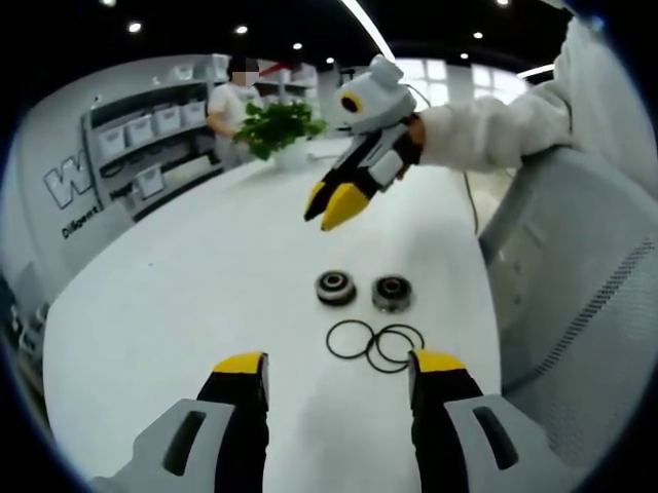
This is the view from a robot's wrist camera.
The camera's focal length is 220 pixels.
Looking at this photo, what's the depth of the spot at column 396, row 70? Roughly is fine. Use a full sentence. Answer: Looking through the camera, the spot at column 396, row 70 is about 16 centimeters away.
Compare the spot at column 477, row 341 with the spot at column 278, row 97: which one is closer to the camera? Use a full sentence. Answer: The nearer to the camera, of the spot at column 477, row 341 and the spot at column 278, row 97, is the spot at column 477, row 341.
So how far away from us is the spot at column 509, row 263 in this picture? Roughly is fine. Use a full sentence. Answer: The z-distance from the camera to the spot at column 509, row 263 is 24 centimeters.
